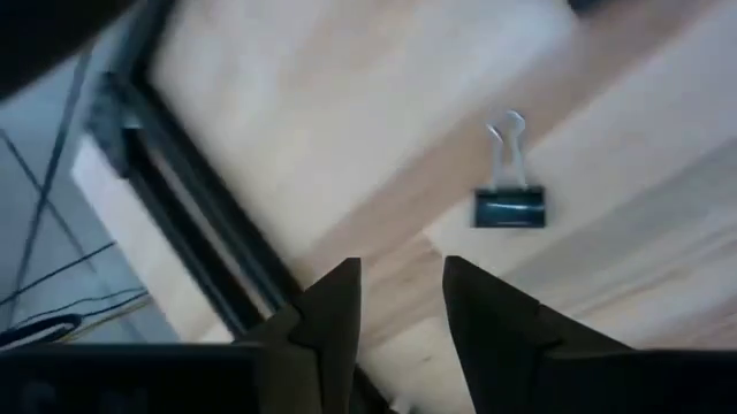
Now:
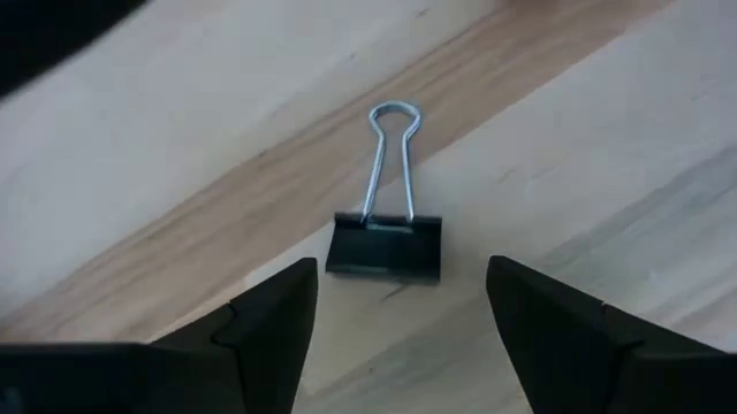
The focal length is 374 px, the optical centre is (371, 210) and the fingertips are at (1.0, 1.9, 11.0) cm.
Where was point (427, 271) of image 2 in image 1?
[536, 221]
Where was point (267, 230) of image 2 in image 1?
[431, 201]
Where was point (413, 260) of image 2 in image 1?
[527, 215]
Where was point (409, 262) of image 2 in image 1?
[524, 216]
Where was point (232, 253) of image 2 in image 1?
[410, 215]
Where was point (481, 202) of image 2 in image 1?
[572, 173]
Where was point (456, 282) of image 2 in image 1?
[556, 225]
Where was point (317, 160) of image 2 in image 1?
[458, 156]
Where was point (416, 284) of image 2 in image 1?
[529, 229]
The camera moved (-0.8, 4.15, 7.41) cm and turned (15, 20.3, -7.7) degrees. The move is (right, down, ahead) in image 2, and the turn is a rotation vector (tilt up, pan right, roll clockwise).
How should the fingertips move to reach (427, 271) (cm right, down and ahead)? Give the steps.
Match in image 1: (536, 221)
Lens distortion: small
With the camera's turn undone = (536, 221) rotated by (-15, -20.3, 7.7) degrees = (388, 330)
Disparity in y = 330 - 271 = 59 px
Pixels from centre = 330 - 210 = 120 px
Depth = (focal length * move down - pixels from centre * move ahead) / disparity = (374 * 4.15 - 120 * 7.41) / 59 = (1552.1 - 889.2) / 59 = 662.9 / 59 = 11.2 cm
Right of the camera = (x - centre x) * depth / focal length = (427 - 371) * 11.2 / 374 = 1.7 cm
Down from the camera = (y - centre y) * depth / focal length = (271 - 210) * 11.2 / 374 = 1.8 cm
From the fingertips = (right, down, depth) - fingertips = (1.7, 1.8, 11.2) - (1.0, 1.9, 11.0) = (0.7, -0.1, 0.2) cm
If I closed now, would that point be between the fingertips? yes
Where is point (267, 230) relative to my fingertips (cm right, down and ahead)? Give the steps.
Match in image 1: (431, 201)
Lens distortion: small
With the camera's turn undone = (431, 201) rotated by (-15, -20.3, 7.7) degrees = (290, 301)
Disparity in y = 301 - 230 = 71 px
Pixels from centre = 301 - 210 = 91 px
Depth = (focal length * move down - pixels from centre * move ahead) / disparity = (374 * 4.15 - 91 * 7.41) / 71 = (1552.1 - 674.31) / 71 = 877.79 / 71 = 12.4 cm
Right of the camera = (x - centre x) * depth / focal length = (267 - 371) * 12.4 / 374 = -3.4 cm
Down from the camera = (y - centre y) * depth / focal length = (230 - 210) * 12.4 / 374 = 0.7 cm
From the fingertips = (right, down, depth) - fingertips = (-3.4, 0.7, 12.4) - (1.0, 1.9, 11.0) = (-4.4, -1.2, 1.4) cm
If I closed now, would that point be between the fingertips? no
